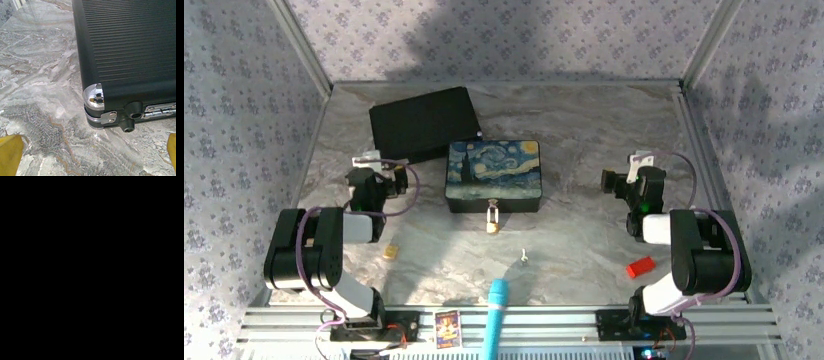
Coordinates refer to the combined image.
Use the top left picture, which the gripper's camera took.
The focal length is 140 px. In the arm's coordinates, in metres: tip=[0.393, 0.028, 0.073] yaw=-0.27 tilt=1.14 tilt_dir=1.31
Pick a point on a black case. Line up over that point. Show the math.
Black case: pixel (137, 55)
Where the gripper would land: (95, 162)
Offset right in the image ~ 0.040 m
Offset up in the image ~ 0.072 m
Image right, in the arm's axes = (cos(yaw), sin(yaw)) = (cos(-0.27), sin(-0.27)) = (0.964, -0.267)
Image up, in the arm's axes = (-sin(yaw), cos(yaw)) = (0.267, 0.964)
Move = offset right * image right + offset up * image up = 0.040 * (0.964, -0.267) + 0.072 * (0.267, 0.964) = (0.058, 0.059) m
New position = tip + move = (0.393, 0.028) + (0.058, 0.059) = (0.451, 0.087) m
Distance to move = sqrt(0.058**2 + 0.059**2) = 0.083 m
Lined up before moving (within 0.02 m)? 0.083 >= 0.02, so no
